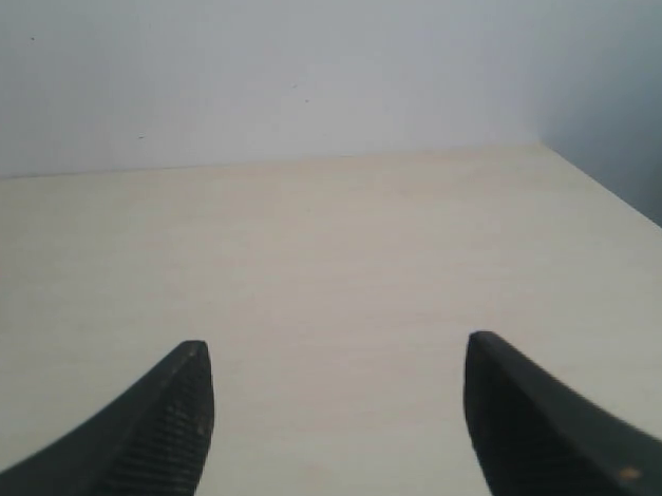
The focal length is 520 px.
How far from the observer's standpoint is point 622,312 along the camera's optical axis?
431 millimetres

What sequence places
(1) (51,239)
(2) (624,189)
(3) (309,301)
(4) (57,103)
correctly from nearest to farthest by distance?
(3) (309,301) → (1) (51,239) → (4) (57,103) → (2) (624,189)

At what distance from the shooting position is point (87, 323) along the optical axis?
413 millimetres

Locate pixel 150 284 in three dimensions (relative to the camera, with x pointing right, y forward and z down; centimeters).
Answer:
(-15.7, 45.6, 3.2)

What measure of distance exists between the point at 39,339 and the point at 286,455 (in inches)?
8.52

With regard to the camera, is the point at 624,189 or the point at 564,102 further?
the point at 624,189

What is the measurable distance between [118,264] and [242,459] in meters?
0.24

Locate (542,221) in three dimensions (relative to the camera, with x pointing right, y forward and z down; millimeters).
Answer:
(223, 554, -29)

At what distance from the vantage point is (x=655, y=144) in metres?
0.77

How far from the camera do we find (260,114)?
64.7 centimetres

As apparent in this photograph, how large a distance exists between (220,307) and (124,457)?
360 mm

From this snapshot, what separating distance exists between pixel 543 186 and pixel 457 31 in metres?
0.21

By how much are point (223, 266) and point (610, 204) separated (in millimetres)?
431

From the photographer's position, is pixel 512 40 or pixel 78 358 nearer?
pixel 78 358

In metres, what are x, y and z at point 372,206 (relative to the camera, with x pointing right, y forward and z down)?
(0.046, 0.579, -0.047)

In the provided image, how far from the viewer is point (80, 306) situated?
1.410ft

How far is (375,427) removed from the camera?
0.33 meters

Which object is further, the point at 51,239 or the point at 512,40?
the point at 512,40

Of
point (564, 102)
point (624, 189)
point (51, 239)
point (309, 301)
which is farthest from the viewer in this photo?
point (624, 189)

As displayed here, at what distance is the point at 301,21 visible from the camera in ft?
1.94

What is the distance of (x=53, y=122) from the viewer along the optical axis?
2.023 ft

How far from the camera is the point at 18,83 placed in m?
0.59

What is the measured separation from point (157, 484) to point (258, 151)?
2.009 feet
